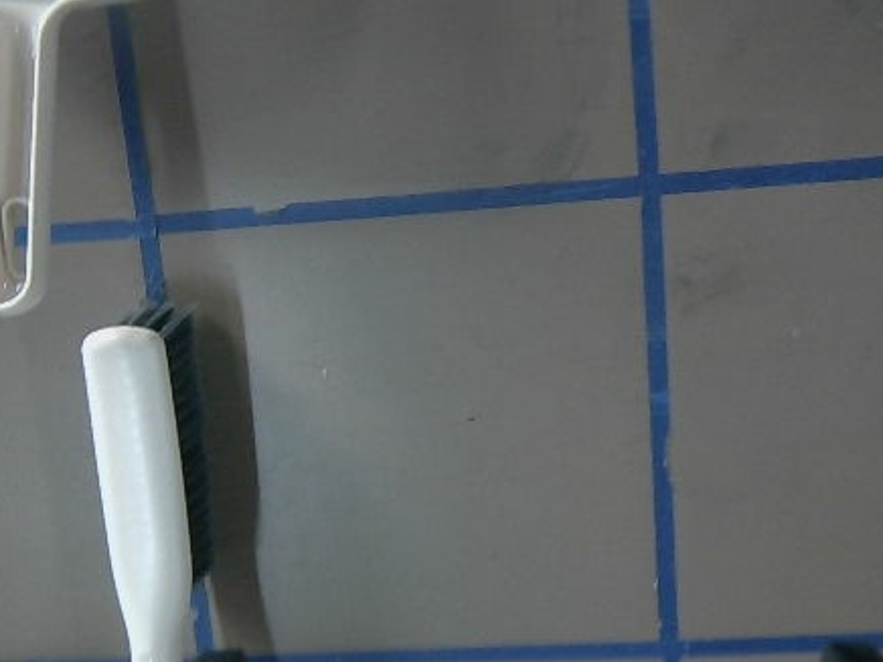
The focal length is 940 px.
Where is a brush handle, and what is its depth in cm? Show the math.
Pixel: (124, 359)
Edge pixels: (107, 542), (187, 532)
Span in the image = √((187 − 107)² + (542 − 532)²) = 81 px
Physical span ≈ 3.6 cm
Distance from the camera = focal length × physical span / span in the image = 940 × 3.6 / 81 = 41.8 cm
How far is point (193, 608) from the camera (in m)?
0.50
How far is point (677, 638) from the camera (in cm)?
48.0
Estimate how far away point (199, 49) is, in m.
0.44
